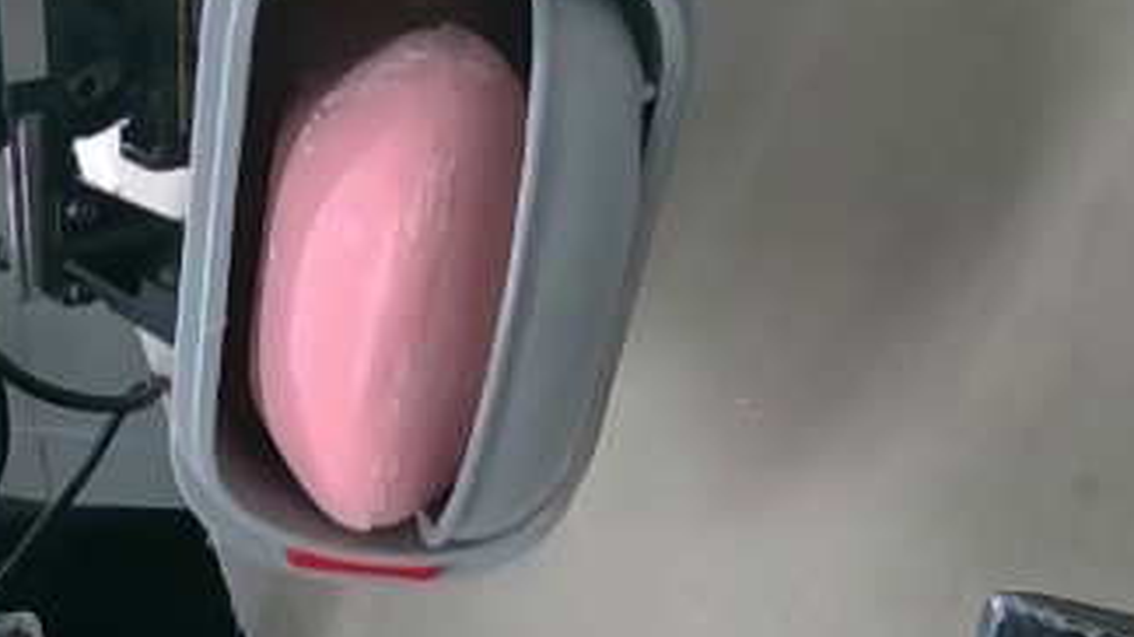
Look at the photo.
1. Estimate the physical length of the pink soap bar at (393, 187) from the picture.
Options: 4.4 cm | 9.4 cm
4.4 cm
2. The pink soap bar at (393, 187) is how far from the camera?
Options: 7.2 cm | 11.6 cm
11.6 cm
